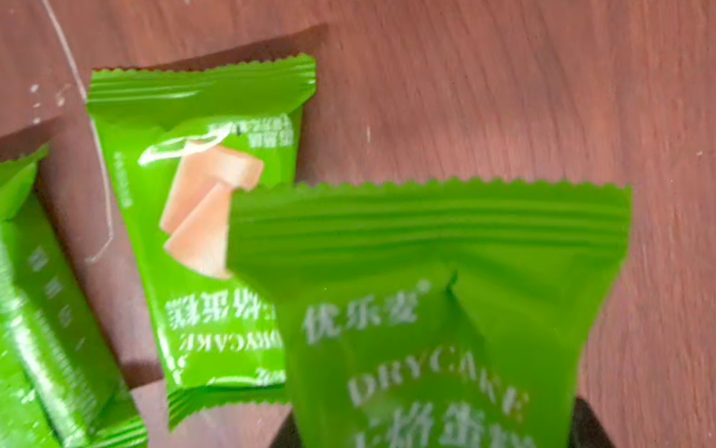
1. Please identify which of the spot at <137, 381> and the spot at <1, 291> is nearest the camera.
the spot at <1, 291>
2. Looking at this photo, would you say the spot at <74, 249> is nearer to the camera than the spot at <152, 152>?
no
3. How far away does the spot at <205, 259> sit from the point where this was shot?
around 6.0 inches
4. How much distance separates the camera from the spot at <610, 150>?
around 6.2 inches
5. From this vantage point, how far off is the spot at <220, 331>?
around 6.2 inches
